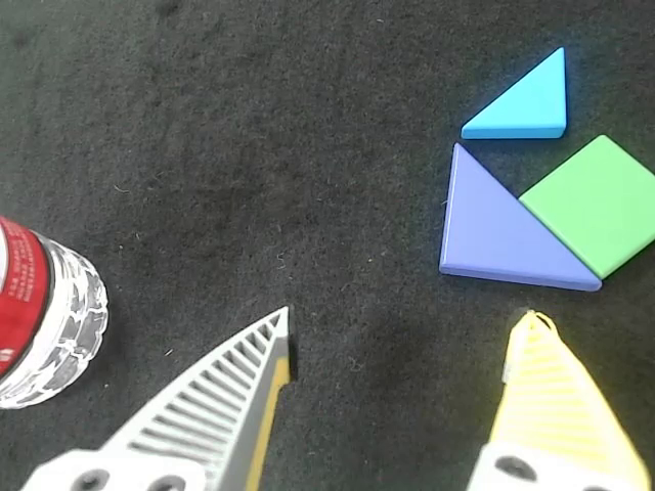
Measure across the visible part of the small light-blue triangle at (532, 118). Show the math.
Real size ≈ 2.3 cm
Opposite edges: (508, 88), (549, 138)
Size in pixels = √((549 − 508)² + (138 − 88)²) = 65 px
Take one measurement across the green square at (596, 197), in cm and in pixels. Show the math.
Real size ≈ 3.4 cm
Opposite edges: (561, 164), (646, 245)
Size in pixels = √((646 − 561)² + (245 − 164)²) = 117 px
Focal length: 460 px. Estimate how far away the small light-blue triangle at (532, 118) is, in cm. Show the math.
Distance from the camera = focal length × real size ÷ size in pixels = 460 × 2.3 ÷ 65 = 16.3 cm
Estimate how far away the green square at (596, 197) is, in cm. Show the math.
Distance from the camera = focal length × real size ÷ size in pixels = 460 × 3.4 ÷ 117 = 13.4 cm
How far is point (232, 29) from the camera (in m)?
0.216
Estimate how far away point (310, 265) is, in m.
0.168
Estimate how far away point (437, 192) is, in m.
0.167
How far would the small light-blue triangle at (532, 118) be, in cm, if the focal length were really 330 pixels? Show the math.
Distance from the camera = focal length × real size ÷ size in pixels = 330 × 2.3 ÷ 65 = 11.7 cm
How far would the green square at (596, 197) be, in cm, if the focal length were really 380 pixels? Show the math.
Distance from the camera = focal length × real size ÷ size in pixels = 380 × 3.4 ÷ 117 = 11.0 cm
